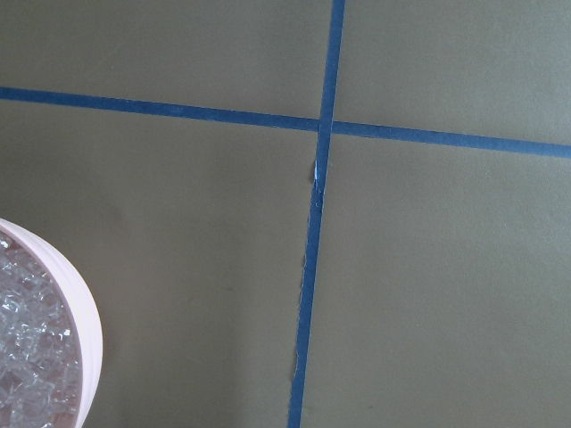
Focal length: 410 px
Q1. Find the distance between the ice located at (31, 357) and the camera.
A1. 0.281 metres

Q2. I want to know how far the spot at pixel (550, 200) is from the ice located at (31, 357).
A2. 0.407 metres

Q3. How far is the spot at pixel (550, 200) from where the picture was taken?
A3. 0.333 metres

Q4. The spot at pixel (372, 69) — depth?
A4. 0.335 metres

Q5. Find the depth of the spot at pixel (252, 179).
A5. 0.332 metres

